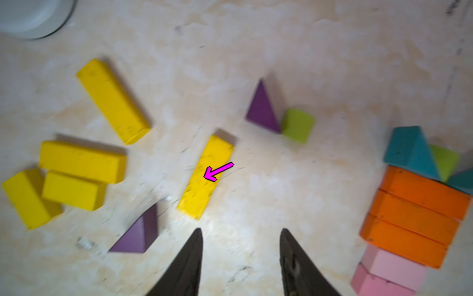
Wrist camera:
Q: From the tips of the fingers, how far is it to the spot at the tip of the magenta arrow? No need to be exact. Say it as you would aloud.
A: one hundred two millimetres
